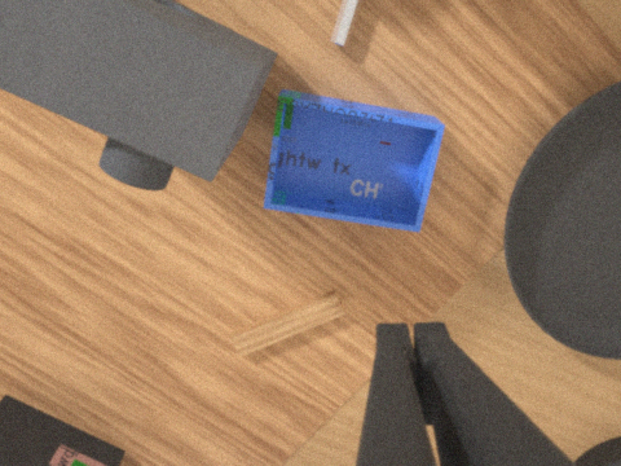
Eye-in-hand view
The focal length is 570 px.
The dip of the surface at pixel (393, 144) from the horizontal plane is 0 deg.
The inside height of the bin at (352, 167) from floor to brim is 23 mm.
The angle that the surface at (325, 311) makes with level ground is 0 deg.
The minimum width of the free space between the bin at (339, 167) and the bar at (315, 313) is 50 mm.
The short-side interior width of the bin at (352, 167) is 49 mm.
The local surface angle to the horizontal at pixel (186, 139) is 0 deg.
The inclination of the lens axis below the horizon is 69 deg.
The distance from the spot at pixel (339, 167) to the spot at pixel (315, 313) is 85 mm.
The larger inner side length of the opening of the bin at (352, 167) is 73 mm.
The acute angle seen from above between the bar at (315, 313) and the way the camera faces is 63 deg.
